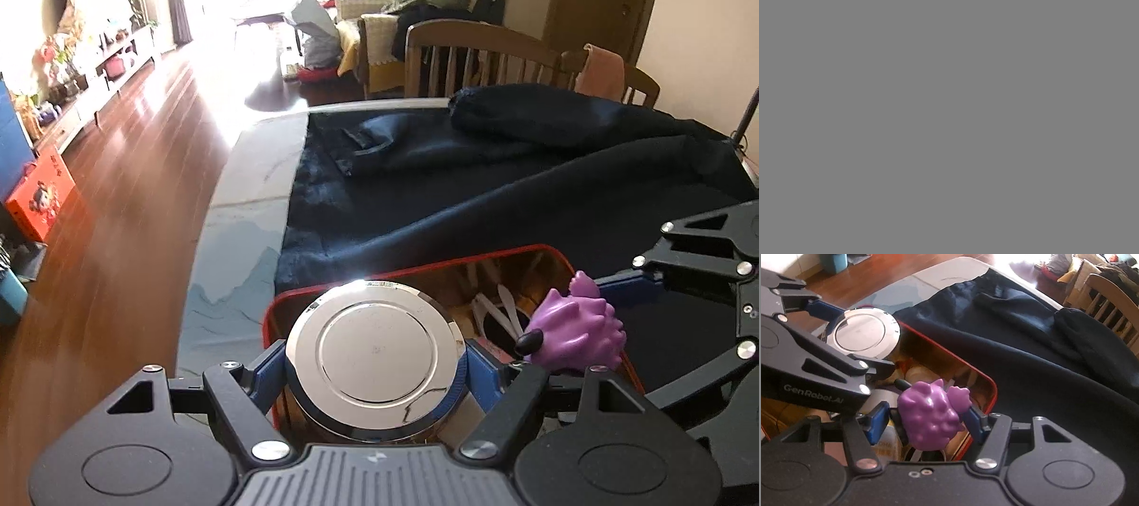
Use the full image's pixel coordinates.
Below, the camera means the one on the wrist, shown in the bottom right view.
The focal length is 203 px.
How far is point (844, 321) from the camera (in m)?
0.189
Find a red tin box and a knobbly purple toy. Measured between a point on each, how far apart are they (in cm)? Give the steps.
Red tin box: at (990, 390), depth ≈ 19.2 cm
Knobbly purple toy: at (929, 415), depth ≈ 11.9 cm
Difference in the image plane ≈ 6.1 cm
Depth difference = 19.2 - 11.9 = 7.3 cm
Total distance = √(difference in the image plane² + depth difference²) = √(6.1² + 7.3²) = 9.5 cm
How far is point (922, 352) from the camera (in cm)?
23.1
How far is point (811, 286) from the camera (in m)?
1.521
